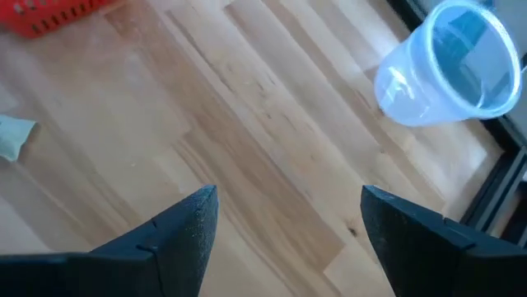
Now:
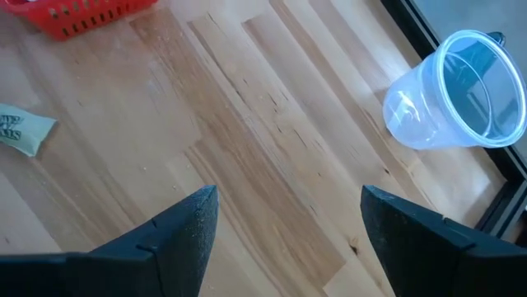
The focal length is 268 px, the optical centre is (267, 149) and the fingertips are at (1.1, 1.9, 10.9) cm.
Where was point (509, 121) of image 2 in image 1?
[503, 91]
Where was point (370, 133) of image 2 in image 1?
[362, 113]
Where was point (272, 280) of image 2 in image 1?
[271, 268]
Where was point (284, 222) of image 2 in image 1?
[279, 208]
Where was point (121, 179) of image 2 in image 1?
[110, 178]
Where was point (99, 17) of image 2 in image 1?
[70, 11]
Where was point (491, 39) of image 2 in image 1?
[481, 5]
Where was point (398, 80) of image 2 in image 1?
[387, 56]
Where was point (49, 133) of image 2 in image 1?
[30, 136]
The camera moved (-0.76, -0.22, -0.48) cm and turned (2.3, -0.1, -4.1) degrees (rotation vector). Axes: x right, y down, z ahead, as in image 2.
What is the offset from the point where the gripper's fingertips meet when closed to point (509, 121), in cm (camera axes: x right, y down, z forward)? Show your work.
Match in image 1: (503, 91)
Lens distortion: small
Without the rotation = (503, 91) rotated by (-2.3, 0.1, 4.1) degrees = (505, 119)
Shift in x = 505 - 509 = -4 px, too small to triangulate
Depth by eye: about 24.2 cm
Right of the camera: about 22.1 cm
Down from the camera: about -2.6 cm
Offset = (right, down, depth) - fingertips = (22.1, -2.6, 24.2) - (1.1, 1.9, 10.9) = (21.0, -4.5, 13.3) cm
Between the fingers? no
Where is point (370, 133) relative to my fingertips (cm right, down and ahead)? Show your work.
Match in image 1: (362, 113)
Lens distortion: small
Without the rotation = (362, 113) rotated by (-2.3, 0.1, 4.1) degrees = (364, 131)
Shift in x = 364 - 370 = -6 px, too small to triangulate
Depth by eye: about 28.4 cm
Right of the camera = (x - centre x) * depth / focal length = (370 - 267) * 28.4 / 268 = 10.9 cm
Down from the camera = (y - centre y) * depth / focal length = (133 - 149) * 28.4 / 268 = -1.7 cm
Offset = (right, down, depth) - fingertips = (10.9, -1.7, 28.4) - (1.1, 1.9, 10.9) = (9.8, -3.6, 17.5) cm
Between the fingers? no
